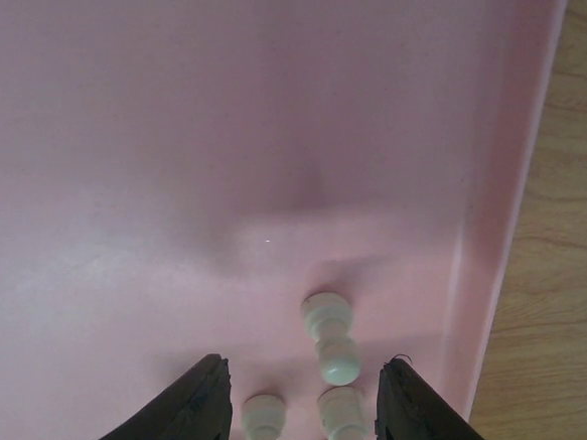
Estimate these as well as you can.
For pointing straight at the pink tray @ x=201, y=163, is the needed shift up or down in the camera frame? up
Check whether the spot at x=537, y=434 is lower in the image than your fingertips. yes
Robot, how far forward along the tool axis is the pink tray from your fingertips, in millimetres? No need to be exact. about 28 mm
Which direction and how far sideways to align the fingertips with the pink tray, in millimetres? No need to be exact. left by 28 mm
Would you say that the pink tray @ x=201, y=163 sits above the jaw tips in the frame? yes
